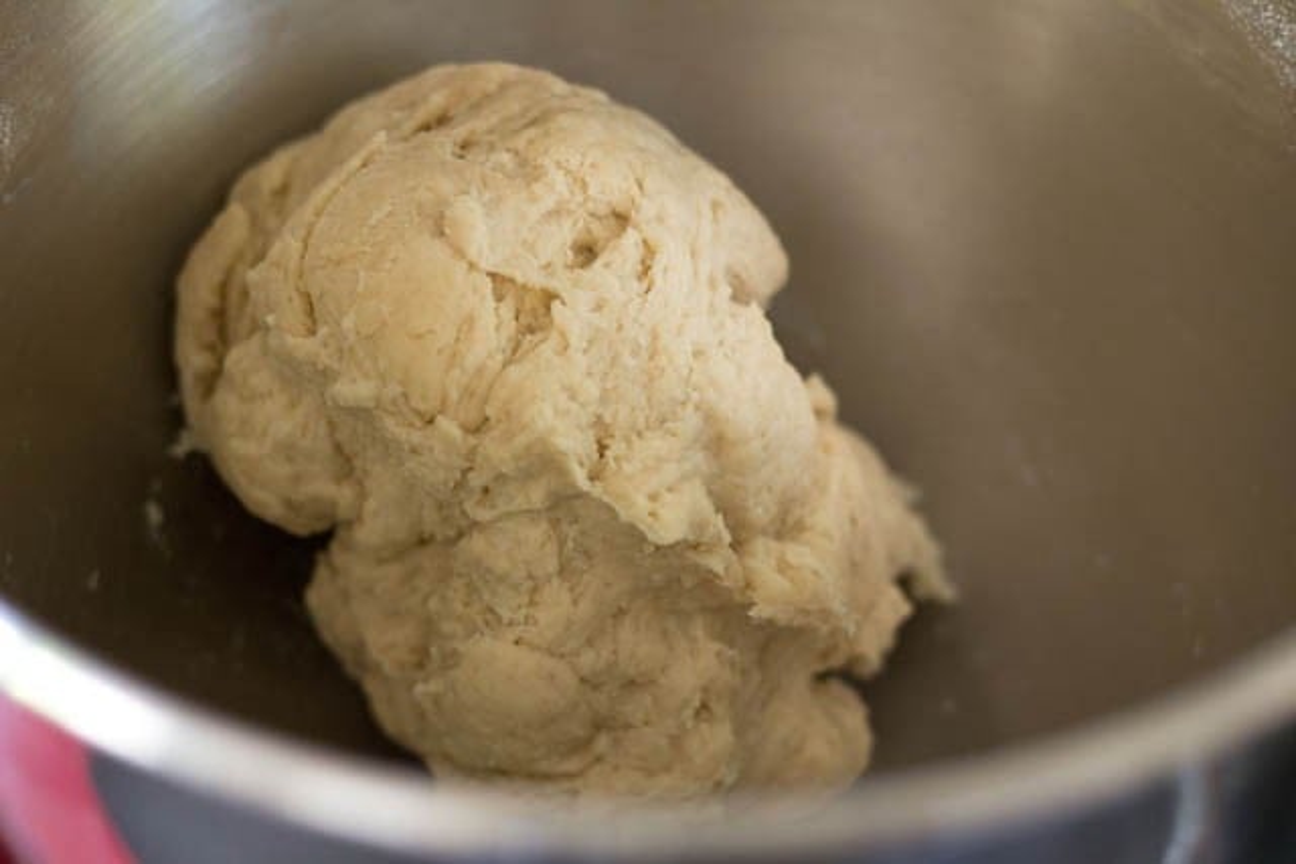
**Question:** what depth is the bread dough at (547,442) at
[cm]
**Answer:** The camera is separated from the bread dough at (547,442) by 41.8 centimeters.

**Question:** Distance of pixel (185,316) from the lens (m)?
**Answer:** The z-distance from the camera to pixel (185,316) is 0.460 meters.

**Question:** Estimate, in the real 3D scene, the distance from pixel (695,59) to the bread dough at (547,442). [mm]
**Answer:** The Euclidean distance from pixel (695,59) to the bread dough at (547,442) measures 124 millimeters.

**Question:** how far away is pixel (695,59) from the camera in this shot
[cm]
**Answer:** The camera is separated from pixel (695,59) by 50.5 centimeters.

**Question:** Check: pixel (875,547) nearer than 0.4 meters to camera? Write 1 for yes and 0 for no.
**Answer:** 0

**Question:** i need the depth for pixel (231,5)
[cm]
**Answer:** Pixel (231,5) lies at roughly 46.1 centimeters from the camera.

